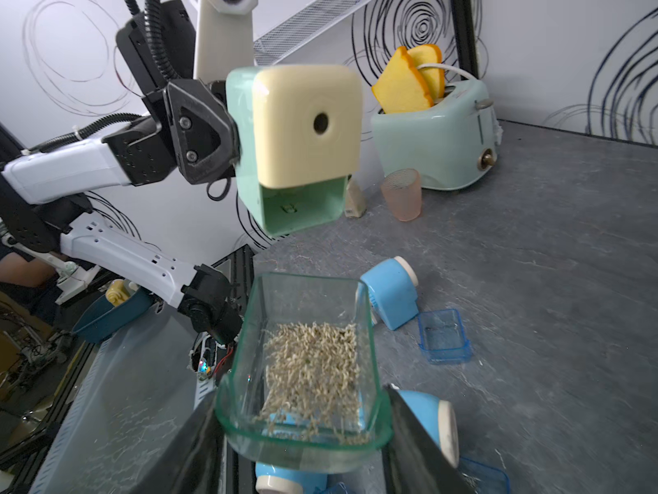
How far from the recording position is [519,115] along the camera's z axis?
702 millimetres

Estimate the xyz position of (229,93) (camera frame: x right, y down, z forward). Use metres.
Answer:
(-0.055, -0.078, 0.146)

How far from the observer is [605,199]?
0.45m

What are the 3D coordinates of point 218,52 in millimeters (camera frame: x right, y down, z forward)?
(-85, -138, 201)

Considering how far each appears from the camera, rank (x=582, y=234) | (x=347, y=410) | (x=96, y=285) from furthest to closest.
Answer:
(x=96, y=285)
(x=582, y=234)
(x=347, y=410)

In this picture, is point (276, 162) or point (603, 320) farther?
point (603, 320)

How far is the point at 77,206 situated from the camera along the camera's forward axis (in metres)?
0.38

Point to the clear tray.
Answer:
(298,299)

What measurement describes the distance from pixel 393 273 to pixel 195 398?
40.2cm

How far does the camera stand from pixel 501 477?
275 mm

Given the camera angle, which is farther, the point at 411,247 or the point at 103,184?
the point at 411,247

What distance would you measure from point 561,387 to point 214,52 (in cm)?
43.3

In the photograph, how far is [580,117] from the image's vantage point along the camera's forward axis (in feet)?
1.93

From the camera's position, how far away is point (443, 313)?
1.359 ft

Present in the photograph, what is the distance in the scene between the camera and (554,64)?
0.58 metres

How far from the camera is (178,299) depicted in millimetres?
434

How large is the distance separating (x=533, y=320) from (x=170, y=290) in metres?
0.51

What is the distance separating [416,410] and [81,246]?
486 millimetres

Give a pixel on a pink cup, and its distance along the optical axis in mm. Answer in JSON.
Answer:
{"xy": [401, 195], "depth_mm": 545}
